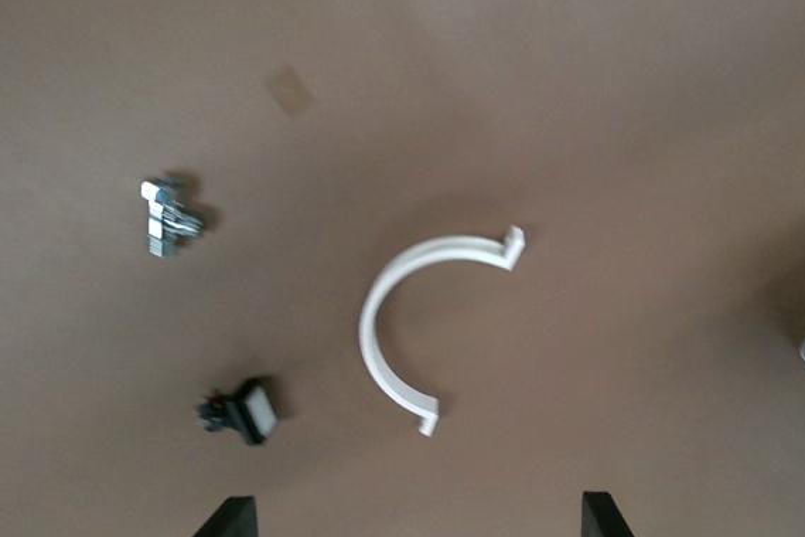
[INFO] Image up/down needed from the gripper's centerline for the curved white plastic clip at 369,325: up
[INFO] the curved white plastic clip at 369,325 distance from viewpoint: 18 inches
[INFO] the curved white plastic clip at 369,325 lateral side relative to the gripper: left
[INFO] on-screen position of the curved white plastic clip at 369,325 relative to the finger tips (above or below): above
